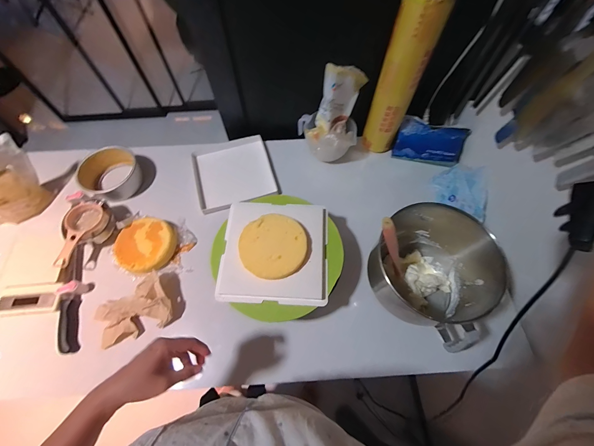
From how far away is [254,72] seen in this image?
740mm

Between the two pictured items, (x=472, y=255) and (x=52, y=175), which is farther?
(x=52, y=175)

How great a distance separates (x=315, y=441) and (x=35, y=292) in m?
0.78

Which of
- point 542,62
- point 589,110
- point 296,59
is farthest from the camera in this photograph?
point 296,59

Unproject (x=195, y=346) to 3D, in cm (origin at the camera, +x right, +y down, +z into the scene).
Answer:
(-15.9, 19.3, 40.8)

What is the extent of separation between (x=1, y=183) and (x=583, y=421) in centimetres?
110.5

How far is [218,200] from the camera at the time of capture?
876 millimetres

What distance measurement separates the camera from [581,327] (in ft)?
0.74

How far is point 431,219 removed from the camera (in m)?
0.58

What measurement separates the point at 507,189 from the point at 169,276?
3.218 ft

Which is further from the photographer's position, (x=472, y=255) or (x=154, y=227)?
(x=154, y=227)

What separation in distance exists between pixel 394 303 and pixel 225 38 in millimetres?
722

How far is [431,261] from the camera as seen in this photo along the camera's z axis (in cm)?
65.7

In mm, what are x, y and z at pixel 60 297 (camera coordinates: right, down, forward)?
(-564, 177, 625)

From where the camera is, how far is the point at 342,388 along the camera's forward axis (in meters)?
1.26

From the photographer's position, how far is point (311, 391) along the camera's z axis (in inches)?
50.03

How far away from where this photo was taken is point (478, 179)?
733 mm

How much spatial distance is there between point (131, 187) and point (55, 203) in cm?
24.5

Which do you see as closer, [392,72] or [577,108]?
[577,108]

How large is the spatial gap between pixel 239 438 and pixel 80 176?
33.70 inches

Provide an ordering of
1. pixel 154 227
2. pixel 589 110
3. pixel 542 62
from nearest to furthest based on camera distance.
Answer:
1. pixel 589 110
2. pixel 542 62
3. pixel 154 227

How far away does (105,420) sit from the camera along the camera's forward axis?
32.9 centimetres

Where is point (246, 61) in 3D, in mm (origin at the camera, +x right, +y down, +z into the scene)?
(-136, -433, 702)
